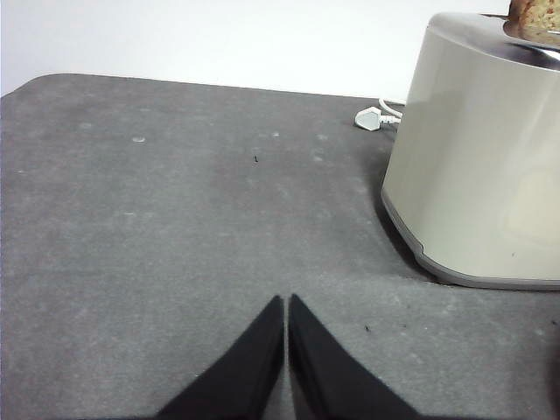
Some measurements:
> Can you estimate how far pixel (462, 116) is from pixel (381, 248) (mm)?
138 mm
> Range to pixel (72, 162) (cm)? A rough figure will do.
43 cm
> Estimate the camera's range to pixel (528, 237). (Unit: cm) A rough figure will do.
28 cm
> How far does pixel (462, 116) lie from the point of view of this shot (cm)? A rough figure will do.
26 cm
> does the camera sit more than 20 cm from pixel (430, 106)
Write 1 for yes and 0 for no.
1
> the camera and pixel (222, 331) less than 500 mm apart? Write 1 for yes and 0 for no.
1
